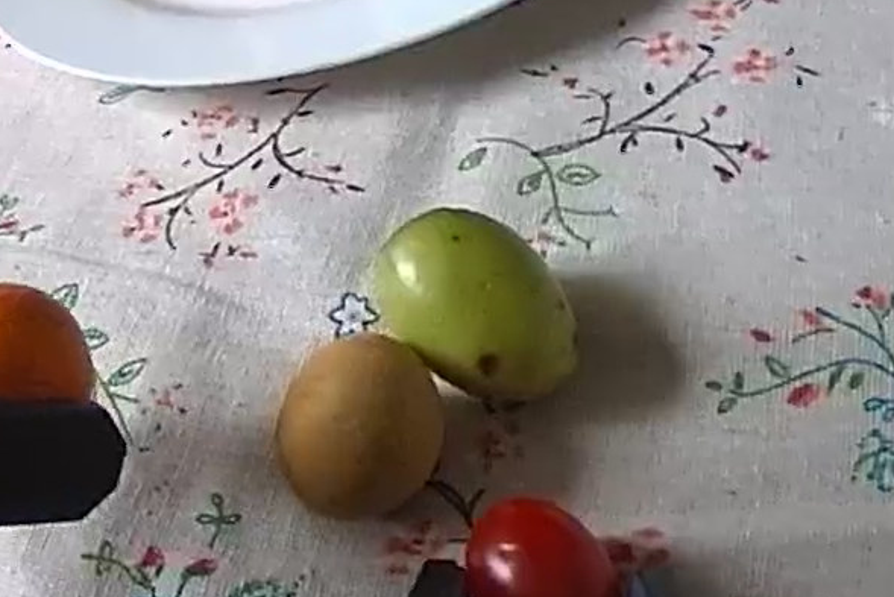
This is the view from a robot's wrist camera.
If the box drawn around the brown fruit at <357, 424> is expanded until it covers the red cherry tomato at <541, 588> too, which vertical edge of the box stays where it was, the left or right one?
left
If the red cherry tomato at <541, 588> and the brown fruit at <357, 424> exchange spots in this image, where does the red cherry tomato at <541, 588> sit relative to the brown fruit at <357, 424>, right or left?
left
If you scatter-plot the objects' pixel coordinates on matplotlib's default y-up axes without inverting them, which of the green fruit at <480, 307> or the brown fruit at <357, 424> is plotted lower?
the green fruit
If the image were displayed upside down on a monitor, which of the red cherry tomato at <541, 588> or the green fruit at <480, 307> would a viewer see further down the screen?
the green fruit
